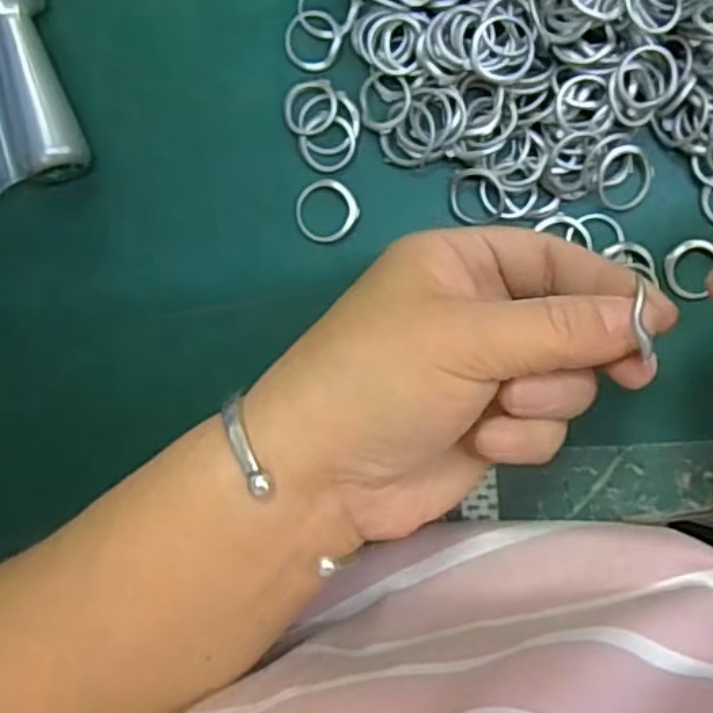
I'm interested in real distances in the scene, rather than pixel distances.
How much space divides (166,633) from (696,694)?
0.140 meters

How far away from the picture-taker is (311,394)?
20.0cm

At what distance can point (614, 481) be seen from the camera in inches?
10.71

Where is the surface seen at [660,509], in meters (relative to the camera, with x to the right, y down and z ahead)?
(0.106, 0.053, 0.271)

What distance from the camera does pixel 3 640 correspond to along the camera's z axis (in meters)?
0.217

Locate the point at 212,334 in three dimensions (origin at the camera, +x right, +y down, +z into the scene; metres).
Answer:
(-0.051, -0.008, 0.284)

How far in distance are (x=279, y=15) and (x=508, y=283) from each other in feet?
0.429

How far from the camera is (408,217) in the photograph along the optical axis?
0.274m

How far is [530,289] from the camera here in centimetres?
22.6

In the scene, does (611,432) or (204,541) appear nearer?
(204,541)

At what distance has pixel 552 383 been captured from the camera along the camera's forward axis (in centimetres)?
20.9

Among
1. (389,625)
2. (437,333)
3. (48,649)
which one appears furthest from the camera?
(389,625)

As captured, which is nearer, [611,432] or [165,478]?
[165,478]

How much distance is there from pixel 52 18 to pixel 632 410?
24.9 centimetres

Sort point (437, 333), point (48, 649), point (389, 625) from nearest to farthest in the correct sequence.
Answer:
point (437, 333), point (48, 649), point (389, 625)

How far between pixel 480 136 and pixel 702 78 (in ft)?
0.245

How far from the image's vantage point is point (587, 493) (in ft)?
0.897

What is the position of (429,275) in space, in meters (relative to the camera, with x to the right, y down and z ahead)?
(0.021, -0.023, 0.216)

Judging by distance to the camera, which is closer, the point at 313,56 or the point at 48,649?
the point at 48,649

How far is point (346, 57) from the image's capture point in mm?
268

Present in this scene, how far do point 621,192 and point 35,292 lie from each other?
0.694ft

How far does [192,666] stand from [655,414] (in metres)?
0.166

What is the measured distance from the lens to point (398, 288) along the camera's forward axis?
0.686ft
